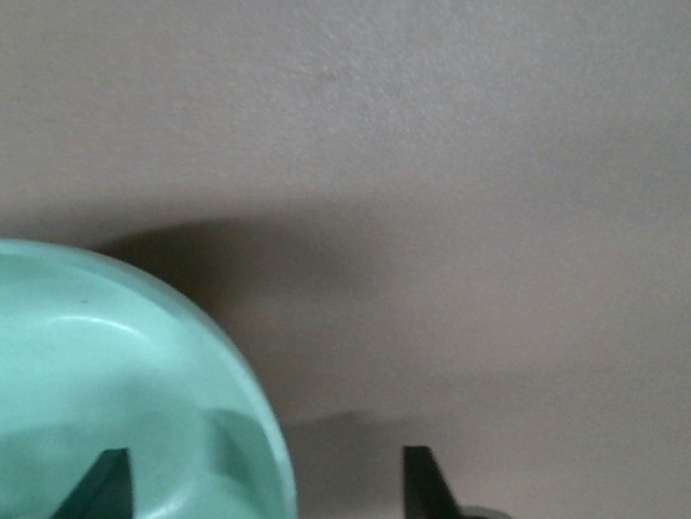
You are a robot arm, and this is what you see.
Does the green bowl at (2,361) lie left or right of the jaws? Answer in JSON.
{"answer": "left"}
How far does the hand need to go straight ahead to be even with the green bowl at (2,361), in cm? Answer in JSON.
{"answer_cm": 0.7}
